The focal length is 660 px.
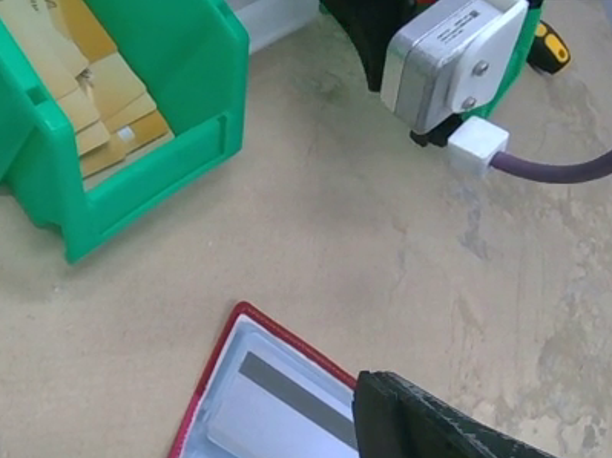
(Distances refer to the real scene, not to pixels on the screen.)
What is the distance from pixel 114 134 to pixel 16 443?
16.1 cm

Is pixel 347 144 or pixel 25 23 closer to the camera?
pixel 25 23

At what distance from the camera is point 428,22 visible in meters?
0.26

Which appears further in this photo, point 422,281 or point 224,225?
point 422,281

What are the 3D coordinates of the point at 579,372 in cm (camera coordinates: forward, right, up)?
(53.9, 20.7, -11.2)

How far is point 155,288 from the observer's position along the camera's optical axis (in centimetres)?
32.9

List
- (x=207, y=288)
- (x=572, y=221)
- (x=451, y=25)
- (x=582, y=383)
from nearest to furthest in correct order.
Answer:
(x=451, y=25) < (x=207, y=288) < (x=582, y=383) < (x=572, y=221)

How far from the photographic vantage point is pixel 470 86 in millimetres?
262

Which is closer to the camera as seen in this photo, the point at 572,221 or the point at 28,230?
the point at 28,230

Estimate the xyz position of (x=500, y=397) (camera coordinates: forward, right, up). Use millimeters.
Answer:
(470, 131, -116)

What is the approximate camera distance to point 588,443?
1.690ft

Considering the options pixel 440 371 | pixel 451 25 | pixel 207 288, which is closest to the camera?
pixel 451 25

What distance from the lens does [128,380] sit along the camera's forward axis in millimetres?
301

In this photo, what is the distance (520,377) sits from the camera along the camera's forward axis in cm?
49.2

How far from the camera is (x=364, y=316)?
414 mm

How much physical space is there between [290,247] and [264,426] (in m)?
0.11

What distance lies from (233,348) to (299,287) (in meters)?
0.07

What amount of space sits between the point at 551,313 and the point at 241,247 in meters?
0.29

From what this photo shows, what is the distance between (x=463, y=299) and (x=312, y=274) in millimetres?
135

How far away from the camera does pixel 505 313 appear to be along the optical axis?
50.7 centimetres

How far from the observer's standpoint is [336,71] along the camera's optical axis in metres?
0.48

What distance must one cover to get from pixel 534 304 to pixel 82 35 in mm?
382

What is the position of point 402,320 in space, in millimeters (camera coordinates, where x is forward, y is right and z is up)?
(434, 60, -59)
